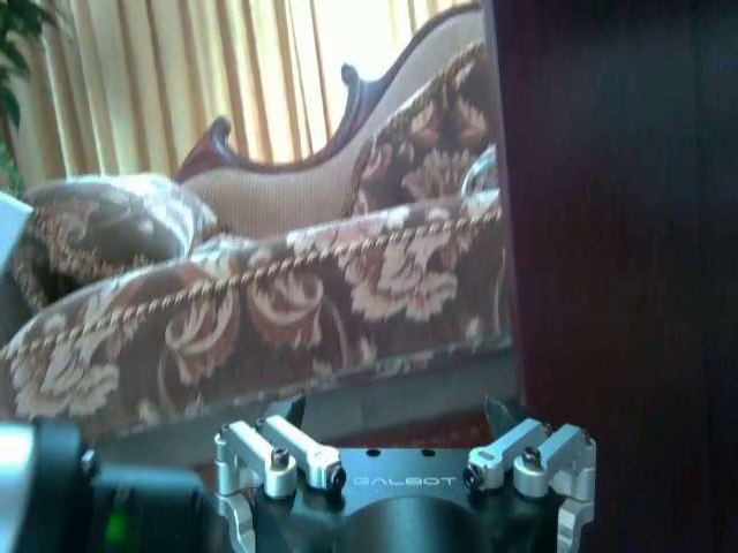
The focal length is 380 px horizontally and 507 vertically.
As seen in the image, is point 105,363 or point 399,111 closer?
point 105,363

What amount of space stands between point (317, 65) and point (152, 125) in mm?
1015

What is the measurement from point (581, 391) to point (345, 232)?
1.420ft

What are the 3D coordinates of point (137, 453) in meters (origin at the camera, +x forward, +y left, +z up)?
(0.748, 0.474, -0.257)

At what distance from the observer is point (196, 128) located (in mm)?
2225

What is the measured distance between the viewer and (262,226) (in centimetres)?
151.1

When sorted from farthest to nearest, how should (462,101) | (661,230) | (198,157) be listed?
(198,157), (462,101), (661,230)

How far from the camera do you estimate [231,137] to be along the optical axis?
7.241 ft

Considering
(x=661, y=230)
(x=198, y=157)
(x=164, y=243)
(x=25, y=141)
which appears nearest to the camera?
(x=661, y=230)

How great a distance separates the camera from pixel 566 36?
34.3 cm

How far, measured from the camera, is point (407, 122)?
4.329 ft

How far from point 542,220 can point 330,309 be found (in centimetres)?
38.5

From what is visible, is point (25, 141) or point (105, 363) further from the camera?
point (25, 141)

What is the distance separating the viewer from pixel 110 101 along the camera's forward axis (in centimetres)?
215.2

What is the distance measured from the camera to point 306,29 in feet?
7.077

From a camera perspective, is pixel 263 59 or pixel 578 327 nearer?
pixel 578 327

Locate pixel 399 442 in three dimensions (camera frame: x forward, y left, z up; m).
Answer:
(0.763, -0.054, -0.244)

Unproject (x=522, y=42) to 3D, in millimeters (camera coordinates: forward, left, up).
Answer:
(348, -140, 169)

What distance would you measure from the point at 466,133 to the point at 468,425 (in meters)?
0.820

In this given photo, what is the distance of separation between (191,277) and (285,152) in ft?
5.513

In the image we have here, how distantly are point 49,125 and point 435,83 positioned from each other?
7.332 ft

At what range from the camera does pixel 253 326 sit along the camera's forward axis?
65.3 centimetres

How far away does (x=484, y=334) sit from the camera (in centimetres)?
64.7
